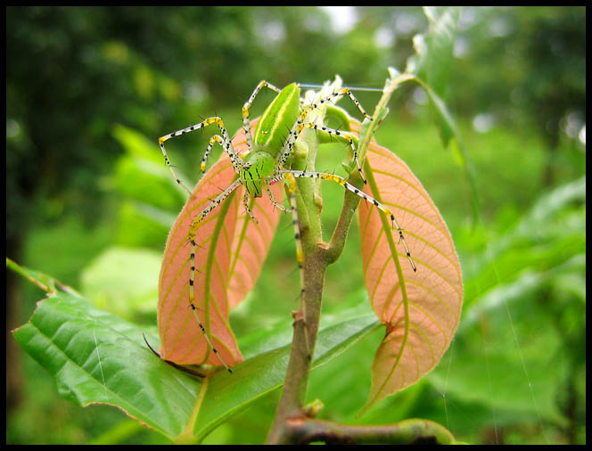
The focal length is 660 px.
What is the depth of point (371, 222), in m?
0.111
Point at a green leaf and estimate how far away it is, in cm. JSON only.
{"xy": [149, 380], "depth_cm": 10.3}
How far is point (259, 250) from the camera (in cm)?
12.5
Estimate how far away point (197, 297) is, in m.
0.106
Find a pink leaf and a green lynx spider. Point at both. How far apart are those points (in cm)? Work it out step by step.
Pink leaf: pixel (397, 280), depth ≈ 10.8 cm
Green lynx spider: pixel (271, 163), depth ≈ 11.8 cm
Difference in the image plane ≈ 2.9 cm
Depth difference = 11.8 − 10.8 = 1.0 cm
Straight-line distance = √(difference in the image plane² + depth difference²) = √(2.9² + 1.0²) = 3.1 cm
